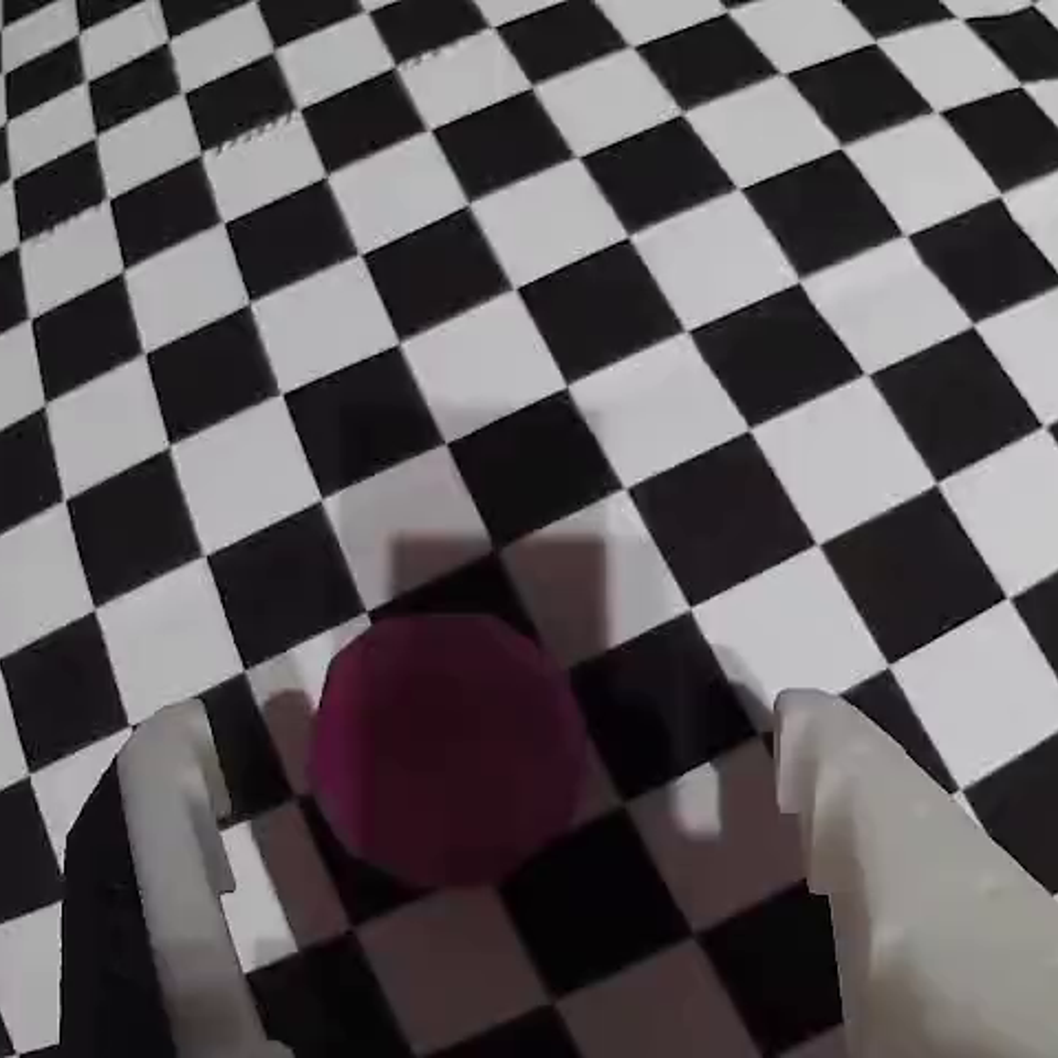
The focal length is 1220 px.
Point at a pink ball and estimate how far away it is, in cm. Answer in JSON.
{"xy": [450, 748], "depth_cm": 13.2}
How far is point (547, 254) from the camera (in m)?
0.191
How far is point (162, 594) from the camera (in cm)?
16.9
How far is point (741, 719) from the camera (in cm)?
16.1
